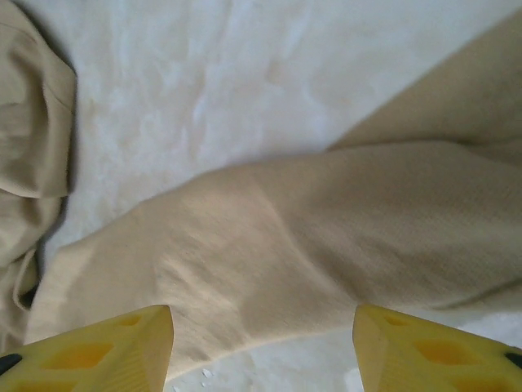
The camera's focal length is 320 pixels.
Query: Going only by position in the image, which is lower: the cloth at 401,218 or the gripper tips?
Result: In the image, the gripper tips appear lower than the cloth at 401,218.
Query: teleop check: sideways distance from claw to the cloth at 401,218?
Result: About 0.045 m right.
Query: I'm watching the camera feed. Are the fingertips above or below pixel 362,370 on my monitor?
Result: The fingertips appear above pixel 362,370 in the picture.
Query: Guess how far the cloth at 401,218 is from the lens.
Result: I'd say 0.104 m.
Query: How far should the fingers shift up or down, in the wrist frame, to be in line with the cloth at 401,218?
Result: Offset is 0.022 m up.
